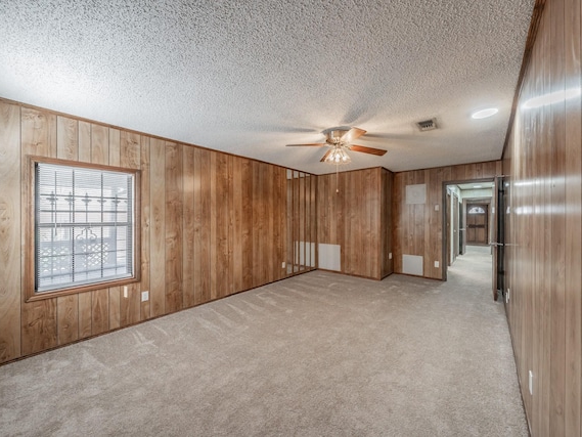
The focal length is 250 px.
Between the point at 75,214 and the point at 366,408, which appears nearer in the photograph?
the point at 366,408

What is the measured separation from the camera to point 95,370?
7.40ft

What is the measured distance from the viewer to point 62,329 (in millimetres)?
2665

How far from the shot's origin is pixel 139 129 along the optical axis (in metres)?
3.09

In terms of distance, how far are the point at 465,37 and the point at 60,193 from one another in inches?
146

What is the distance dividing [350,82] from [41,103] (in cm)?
282

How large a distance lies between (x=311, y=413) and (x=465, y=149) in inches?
155

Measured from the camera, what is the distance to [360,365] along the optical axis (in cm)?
221

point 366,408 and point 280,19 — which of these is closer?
point 280,19

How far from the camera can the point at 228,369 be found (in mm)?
2212

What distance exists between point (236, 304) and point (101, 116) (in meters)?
2.80

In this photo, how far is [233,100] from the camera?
2.28 meters

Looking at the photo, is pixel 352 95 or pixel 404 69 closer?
pixel 404 69

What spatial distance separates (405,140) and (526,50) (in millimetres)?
1787

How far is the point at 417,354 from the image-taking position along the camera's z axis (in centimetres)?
236

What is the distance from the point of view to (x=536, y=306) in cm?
132

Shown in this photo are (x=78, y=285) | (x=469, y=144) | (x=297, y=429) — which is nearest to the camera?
(x=297, y=429)

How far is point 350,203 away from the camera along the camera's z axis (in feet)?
18.2

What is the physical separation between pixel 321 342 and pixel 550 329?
1943 mm

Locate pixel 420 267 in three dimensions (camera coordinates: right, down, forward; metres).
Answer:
(2.72, 1.02, 5.19)

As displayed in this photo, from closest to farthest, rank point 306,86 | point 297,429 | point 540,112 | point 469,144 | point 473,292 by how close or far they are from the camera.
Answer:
point 540,112 < point 297,429 < point 306,86 < point 469,144 < point 473,292

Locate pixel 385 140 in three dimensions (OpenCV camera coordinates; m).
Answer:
(1.25, -1.02, 3.29)

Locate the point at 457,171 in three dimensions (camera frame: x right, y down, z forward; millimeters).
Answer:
(3220, -907, 4759)
